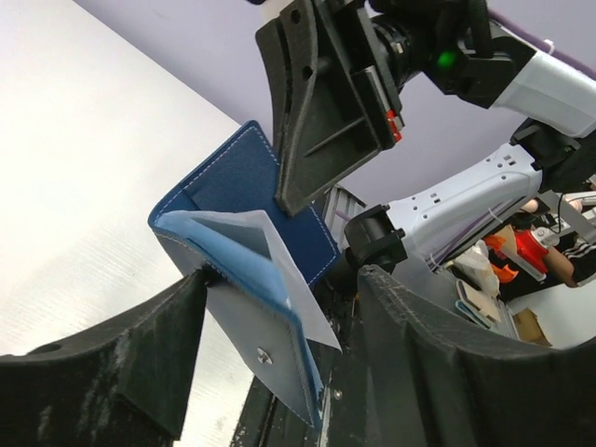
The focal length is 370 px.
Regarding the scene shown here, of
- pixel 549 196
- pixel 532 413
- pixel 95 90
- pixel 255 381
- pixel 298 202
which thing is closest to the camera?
pixel 532 413

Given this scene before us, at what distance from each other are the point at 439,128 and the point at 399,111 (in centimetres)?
55.5

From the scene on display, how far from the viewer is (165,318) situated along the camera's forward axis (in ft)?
0.320

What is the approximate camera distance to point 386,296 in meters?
0.105

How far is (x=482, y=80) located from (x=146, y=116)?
1.657ft

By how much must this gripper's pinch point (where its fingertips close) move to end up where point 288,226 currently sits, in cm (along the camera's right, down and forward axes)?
(0.0, -1.9, 5.4)

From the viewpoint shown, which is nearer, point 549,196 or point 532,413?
point 532,413

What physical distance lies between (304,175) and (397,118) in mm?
72

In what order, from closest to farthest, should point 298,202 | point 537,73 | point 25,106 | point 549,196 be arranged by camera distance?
point 298,202 → point 537,73 → point 25,106 → point 549,196

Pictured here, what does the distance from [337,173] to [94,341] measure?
171mm

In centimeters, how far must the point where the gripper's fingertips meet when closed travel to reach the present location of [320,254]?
7.3

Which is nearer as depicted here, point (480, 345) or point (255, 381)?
point (480, 345)

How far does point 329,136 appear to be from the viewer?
22.0cm

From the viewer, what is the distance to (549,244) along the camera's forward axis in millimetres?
1338

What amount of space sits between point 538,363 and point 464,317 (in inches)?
32.44

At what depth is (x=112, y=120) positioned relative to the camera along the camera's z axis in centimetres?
53.8

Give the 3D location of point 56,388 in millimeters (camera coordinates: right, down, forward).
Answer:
(-37, 24, 55)

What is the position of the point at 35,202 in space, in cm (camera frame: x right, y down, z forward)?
(-28.2, -2.7, 38.4)

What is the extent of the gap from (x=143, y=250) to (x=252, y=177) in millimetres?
292

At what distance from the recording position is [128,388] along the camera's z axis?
0.254 ft

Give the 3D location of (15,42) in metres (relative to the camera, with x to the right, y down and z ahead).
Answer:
(-0.414, -0.269, 0.525)

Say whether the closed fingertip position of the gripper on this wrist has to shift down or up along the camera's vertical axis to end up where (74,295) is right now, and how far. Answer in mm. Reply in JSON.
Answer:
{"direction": "down", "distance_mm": 46}

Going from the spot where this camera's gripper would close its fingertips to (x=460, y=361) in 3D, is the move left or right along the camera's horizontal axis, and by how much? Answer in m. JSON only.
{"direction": "right", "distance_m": 0.031}

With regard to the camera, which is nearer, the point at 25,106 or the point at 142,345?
the point at 142,345

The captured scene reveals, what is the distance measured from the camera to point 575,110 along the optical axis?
381 mm

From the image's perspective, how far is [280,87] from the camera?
0.221 m

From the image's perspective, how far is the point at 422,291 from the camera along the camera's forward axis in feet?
2.470
